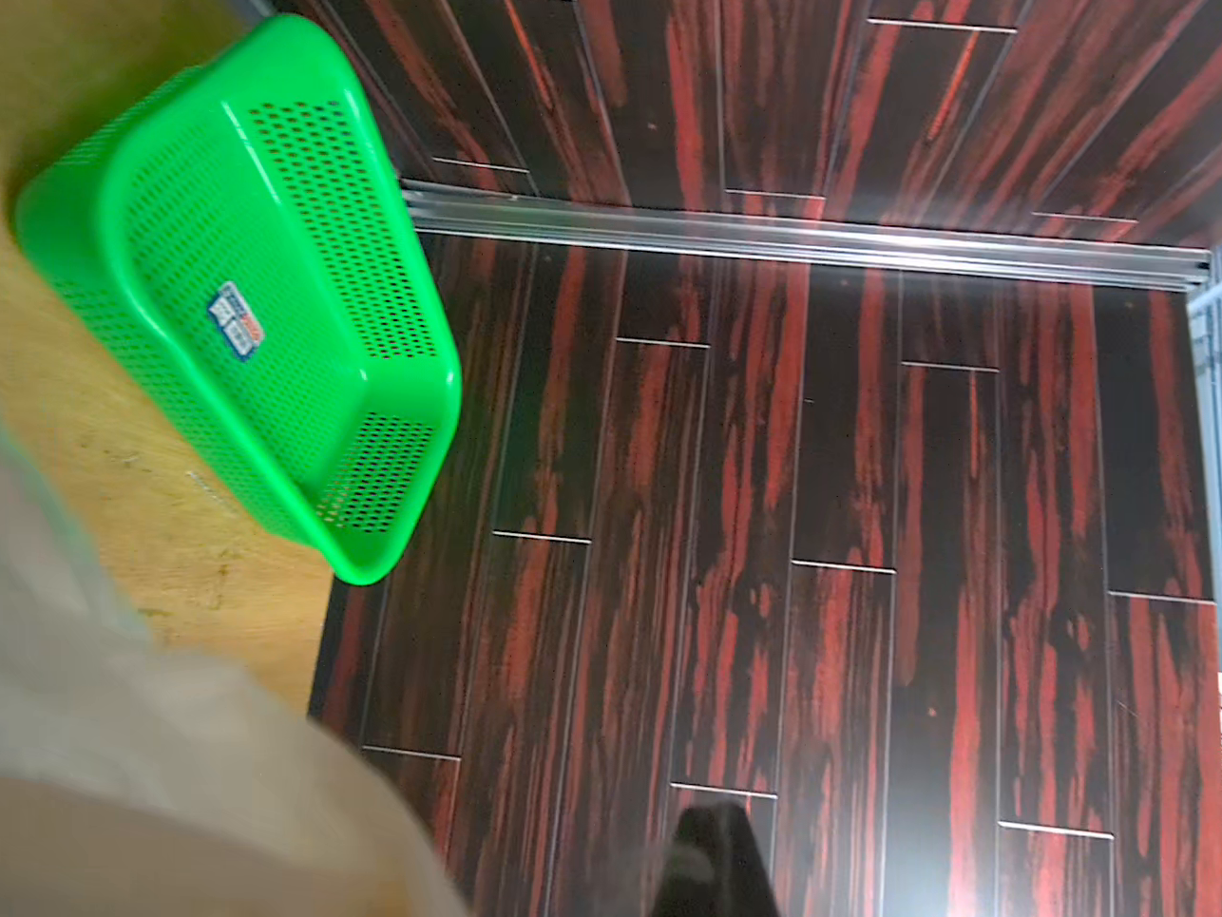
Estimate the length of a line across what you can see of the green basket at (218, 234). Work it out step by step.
Real size ≈ 24.0 cm
Opposite edges: (167, 414), (405, 208)
Size in pixels = sqrt((405 - 167)^2 + (414 - 208)^2) = 315 px
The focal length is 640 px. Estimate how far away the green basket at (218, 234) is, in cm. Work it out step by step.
Depth = focal length * real size / size in pixels = 640 * 24.0 / 315 = 48.8 cm
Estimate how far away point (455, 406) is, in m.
0.701
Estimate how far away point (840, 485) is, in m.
0.725
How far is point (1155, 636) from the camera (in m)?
0.691
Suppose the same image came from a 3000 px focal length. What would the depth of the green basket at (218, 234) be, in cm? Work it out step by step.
Depth = focal length * real size / size in pixels = 3000 * 24.0 / 315 = 228.6 cm
